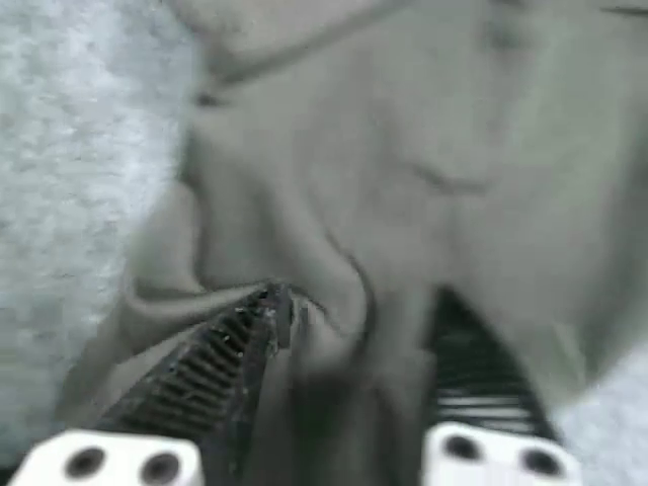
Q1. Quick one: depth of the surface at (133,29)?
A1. 12.1 centimeters

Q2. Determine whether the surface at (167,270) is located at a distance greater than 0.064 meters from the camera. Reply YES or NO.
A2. YES

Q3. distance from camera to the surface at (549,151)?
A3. 13.0 centimeters

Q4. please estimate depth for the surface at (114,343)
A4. 14.0 centimeters

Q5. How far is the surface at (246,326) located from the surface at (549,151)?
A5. 9.6 centimeters

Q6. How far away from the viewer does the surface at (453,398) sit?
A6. 8.8 centimeters

